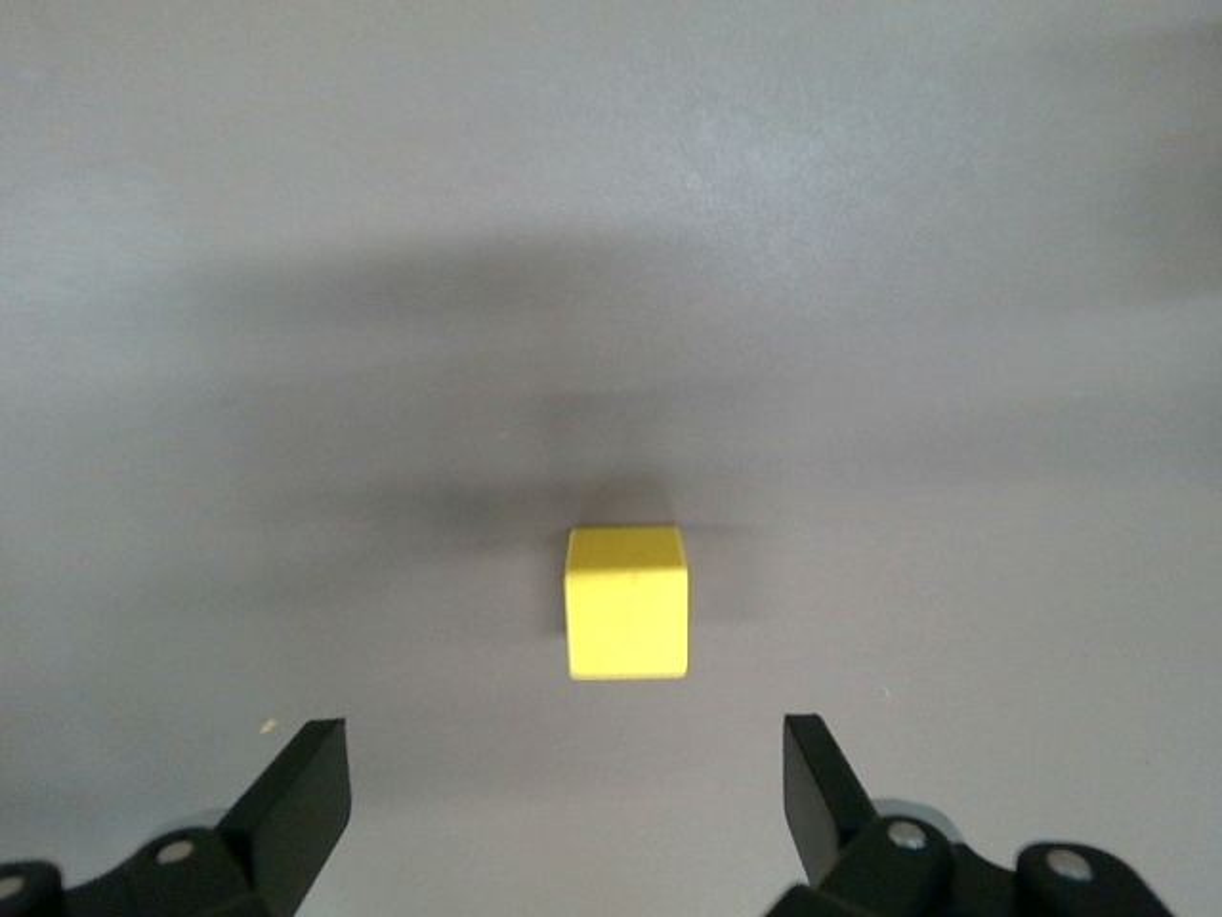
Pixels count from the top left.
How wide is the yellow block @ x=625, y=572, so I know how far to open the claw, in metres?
0.050 m

